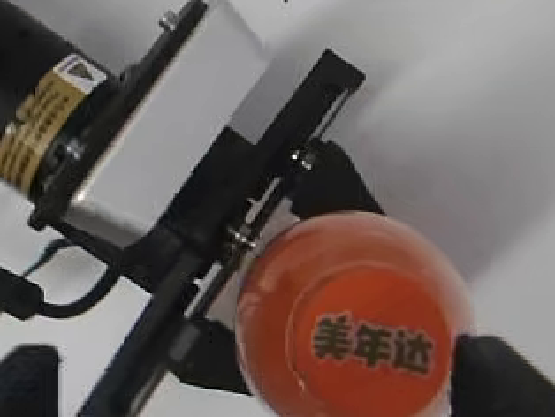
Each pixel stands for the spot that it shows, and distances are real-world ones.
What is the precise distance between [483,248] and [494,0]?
11.3 cm

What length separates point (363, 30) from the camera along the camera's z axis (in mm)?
404

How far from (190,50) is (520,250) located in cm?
21.6

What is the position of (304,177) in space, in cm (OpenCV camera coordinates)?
(1.0, -1.1, 30.7)

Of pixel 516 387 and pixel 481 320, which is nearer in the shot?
pixel 516 387

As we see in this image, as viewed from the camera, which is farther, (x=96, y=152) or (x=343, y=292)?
(x=96, y=152)

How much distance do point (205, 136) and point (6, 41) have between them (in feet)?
0.33

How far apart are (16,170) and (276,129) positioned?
91mm

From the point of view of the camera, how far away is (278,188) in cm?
31.0

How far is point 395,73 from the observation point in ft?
1.32

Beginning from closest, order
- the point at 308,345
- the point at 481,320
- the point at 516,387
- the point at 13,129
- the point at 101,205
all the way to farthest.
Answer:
the point at 516,387 < the point at 308,345 < the point at 101,205 < the point at 13,129 < the point at 481,320

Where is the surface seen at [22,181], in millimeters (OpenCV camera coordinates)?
(-89, -9, 301)

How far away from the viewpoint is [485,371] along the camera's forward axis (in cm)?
10.5

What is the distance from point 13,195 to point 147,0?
11.0 cm

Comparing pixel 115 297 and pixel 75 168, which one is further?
pixel 115 297

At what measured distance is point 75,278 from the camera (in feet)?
1.31

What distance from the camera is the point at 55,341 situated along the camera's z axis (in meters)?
0.40

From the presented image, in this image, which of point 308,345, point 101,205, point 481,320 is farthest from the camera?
point 481,320

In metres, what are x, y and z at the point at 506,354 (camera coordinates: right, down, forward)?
(0.029, 0.019, 0.111)

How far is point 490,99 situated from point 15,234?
22.7 cm

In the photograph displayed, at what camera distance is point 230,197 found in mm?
285

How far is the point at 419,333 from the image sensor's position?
15.6 centimetres

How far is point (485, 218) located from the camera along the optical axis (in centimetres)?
39.4
